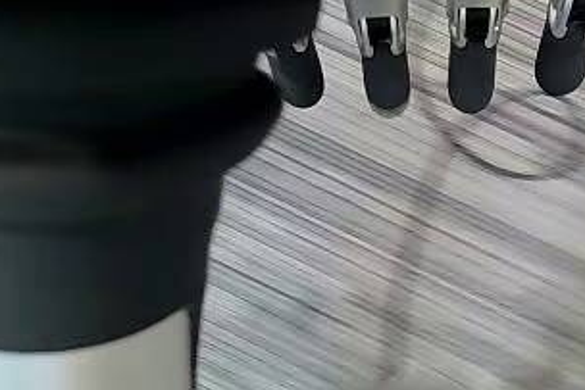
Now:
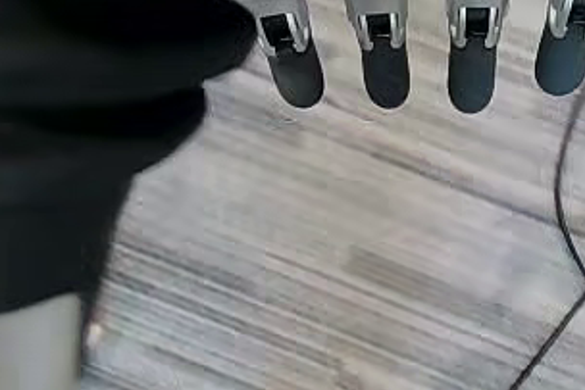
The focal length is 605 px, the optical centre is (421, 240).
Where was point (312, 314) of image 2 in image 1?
hidden
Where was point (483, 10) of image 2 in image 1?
on the gripper
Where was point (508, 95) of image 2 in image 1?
out of view
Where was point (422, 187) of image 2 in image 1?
hidden
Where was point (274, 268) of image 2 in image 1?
hidden
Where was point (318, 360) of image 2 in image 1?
hidden
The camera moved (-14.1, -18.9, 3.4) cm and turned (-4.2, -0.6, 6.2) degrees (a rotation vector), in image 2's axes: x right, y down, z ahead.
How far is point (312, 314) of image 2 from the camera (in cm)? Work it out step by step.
Match in image 1: hidden, so can't triangulate
Estimated depth ≈ 56.3 cm
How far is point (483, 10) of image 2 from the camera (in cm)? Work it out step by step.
Match in image 1: it moves with the camera, so can't triangulate
Estimated depth ≈ 14.5 cm
